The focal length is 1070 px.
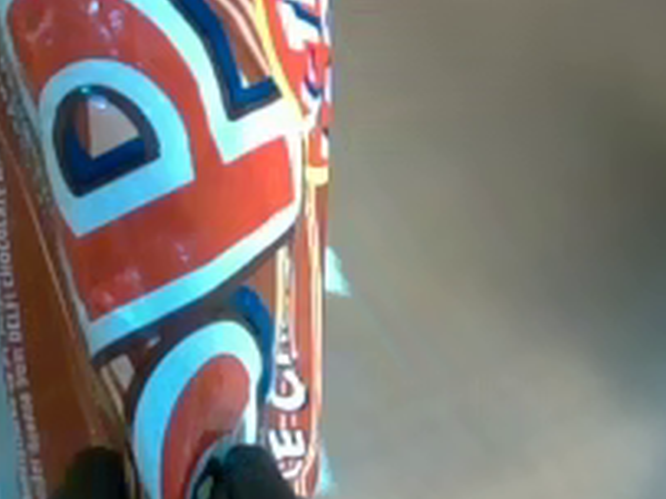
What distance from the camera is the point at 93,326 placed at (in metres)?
0.08

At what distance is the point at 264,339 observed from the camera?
0.267ft

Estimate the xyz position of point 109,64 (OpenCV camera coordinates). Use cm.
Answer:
(-1.7, -1.4, 7.7)

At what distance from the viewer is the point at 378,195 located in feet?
0.82

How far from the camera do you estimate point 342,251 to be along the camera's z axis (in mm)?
245

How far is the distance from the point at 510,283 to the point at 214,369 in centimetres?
19.9

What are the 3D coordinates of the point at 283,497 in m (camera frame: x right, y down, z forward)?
(-0.004, 0.019, 0.084)

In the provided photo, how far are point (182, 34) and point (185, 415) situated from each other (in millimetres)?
28

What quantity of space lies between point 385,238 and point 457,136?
3.1 cm

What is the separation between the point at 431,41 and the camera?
0.26 meters

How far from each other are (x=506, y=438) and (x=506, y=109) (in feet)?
0.26

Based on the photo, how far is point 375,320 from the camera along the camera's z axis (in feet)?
0.82

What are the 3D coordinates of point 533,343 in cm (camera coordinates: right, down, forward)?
(4.7, 2.2, 27.6)

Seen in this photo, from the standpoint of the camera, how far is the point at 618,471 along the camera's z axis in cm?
29.3

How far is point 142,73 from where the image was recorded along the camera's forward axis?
0.08m

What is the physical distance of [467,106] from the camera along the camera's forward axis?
26.2cm
